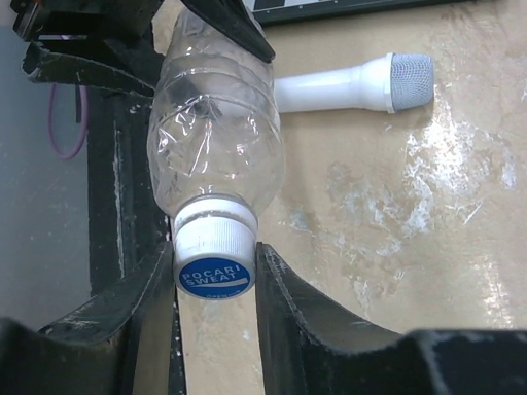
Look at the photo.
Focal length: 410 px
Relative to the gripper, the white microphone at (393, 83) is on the right.
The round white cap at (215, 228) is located 0.017 metres from the end effector's fingertips.
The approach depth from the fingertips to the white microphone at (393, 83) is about 0.196 metres.
